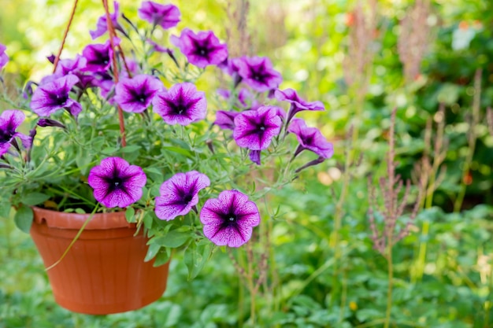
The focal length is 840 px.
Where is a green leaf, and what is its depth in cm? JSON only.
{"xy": [172, 239], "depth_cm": 95.8}
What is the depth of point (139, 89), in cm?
96.8
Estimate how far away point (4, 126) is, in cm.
92.4
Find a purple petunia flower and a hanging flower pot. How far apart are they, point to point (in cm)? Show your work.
Purple petunia flower: at (229, 219), depth ≈ 89.6 cm
Hanging flower pot: at (97, 262), depth ≈ 101.9 cm
Difference across the image ≈ 17.4 cm
Depth difference = 101.9 − 89.6 = 12.3 cm
Distance = √(difference across the image² + depth difference²) = √(17.4² + 12.3²) = 21.3 cm
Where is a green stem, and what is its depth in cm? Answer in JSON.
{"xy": [74, 239], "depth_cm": 99.5}
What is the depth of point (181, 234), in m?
0.96
